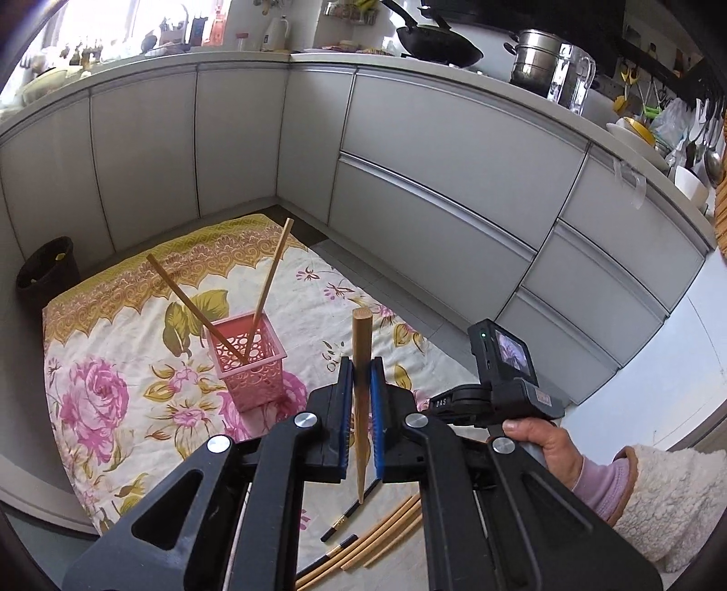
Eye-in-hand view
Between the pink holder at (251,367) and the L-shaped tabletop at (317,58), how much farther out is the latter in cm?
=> 47.5 cm
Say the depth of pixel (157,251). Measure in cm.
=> 47.7 cm
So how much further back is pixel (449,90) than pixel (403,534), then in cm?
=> 33.6 cm
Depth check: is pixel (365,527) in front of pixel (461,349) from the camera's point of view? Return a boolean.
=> True
